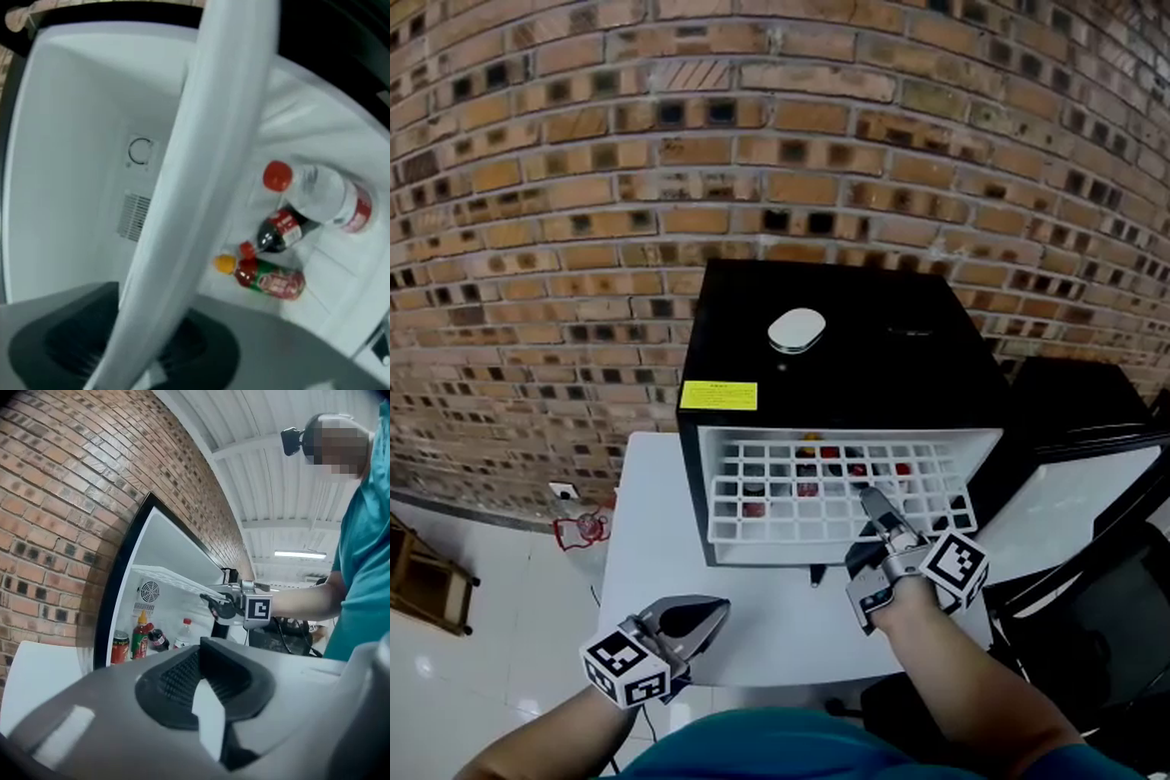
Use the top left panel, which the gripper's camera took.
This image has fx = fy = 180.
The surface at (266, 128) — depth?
about 7.2 inches
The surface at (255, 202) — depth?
about 12.1 inches
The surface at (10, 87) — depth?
about 2.7 inches
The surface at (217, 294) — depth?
about 12.8 inches
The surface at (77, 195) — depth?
about 6.8 inches
